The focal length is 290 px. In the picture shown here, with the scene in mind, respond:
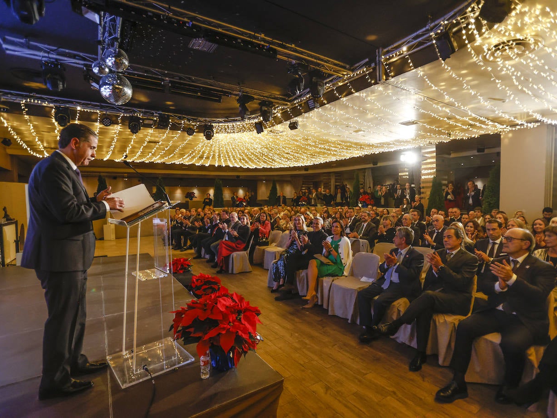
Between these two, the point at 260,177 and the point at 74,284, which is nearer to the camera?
the point at 74,284

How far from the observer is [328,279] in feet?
13.0

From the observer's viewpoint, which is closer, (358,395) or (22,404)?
(22,404)

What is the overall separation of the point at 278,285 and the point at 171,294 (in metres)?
2.06

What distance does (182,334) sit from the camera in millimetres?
1790

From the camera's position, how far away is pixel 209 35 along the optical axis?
133 inches

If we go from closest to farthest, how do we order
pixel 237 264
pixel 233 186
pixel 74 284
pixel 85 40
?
pixel 74 284
pixel 85 40
pixel 237 264
pixel 233 186

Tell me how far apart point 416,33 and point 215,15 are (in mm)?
2465

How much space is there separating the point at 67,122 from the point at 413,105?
22.9 feet

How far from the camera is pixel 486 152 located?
11234 mm

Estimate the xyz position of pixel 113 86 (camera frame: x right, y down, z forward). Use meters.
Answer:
(-2.19, -1.63, 3.91)

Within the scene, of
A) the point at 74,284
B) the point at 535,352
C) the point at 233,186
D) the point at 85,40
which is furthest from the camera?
the point at 233,186

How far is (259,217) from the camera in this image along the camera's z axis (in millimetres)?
7394

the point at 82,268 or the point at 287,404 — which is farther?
the point at 287,404

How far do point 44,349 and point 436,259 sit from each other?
9.83ft

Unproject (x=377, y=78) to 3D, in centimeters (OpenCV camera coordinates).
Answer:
(147, -195, 420)

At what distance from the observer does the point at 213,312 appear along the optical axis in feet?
5.82

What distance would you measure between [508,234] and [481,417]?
1405mm

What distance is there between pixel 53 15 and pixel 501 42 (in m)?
5.25

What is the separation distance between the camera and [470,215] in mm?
6166

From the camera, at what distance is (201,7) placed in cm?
317

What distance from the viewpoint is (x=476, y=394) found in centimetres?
224

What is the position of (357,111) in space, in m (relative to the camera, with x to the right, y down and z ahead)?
(1.65, -2.03, 5.90)
